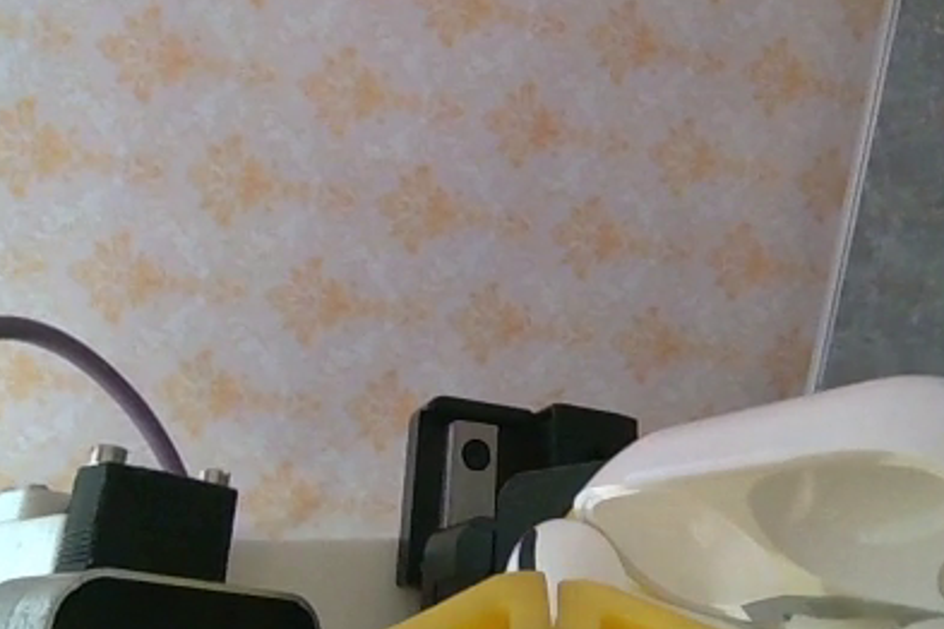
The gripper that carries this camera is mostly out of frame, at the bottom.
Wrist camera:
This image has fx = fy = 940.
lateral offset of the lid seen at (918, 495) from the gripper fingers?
Right 2.9 cm.
